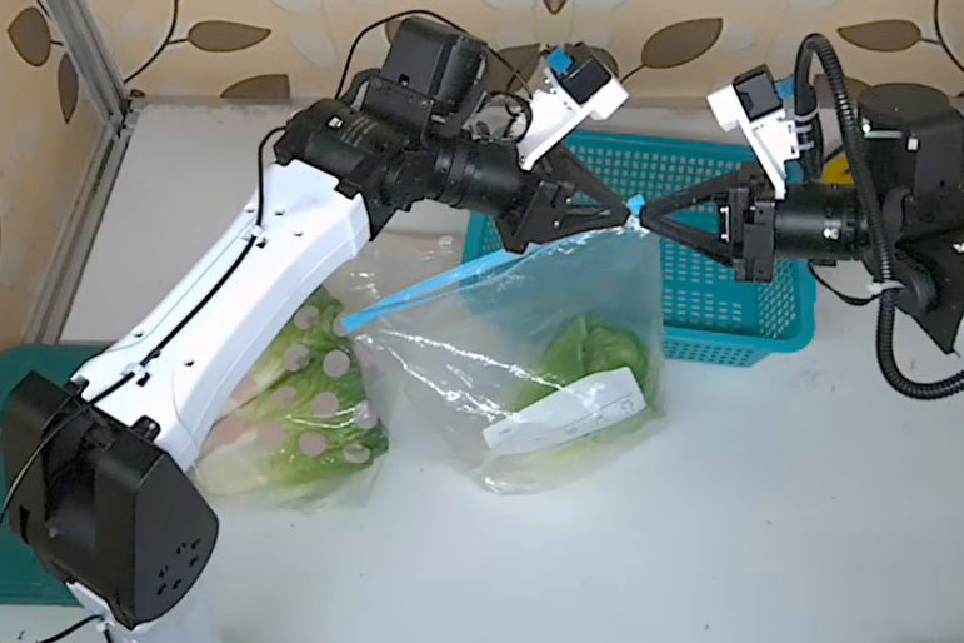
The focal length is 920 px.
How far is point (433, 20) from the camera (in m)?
0.602
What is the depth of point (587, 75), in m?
0.638
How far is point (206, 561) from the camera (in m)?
0.514
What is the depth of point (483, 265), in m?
0.752
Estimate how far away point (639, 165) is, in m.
1.072
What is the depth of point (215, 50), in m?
1.209
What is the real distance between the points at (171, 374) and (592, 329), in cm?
45.5
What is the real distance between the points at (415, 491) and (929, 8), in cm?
84.7
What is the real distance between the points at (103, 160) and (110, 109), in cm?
7.2
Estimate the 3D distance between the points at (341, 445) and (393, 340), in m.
0.152
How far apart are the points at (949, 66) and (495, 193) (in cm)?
84.3
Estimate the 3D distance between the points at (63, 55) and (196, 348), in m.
0.835
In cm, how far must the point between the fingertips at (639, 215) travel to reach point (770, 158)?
11.1
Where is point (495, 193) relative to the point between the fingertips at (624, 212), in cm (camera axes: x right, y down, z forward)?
-10.1, -1.4, -6.2
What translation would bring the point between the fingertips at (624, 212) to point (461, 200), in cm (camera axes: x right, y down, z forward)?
-12.5, -0.9, -6.3
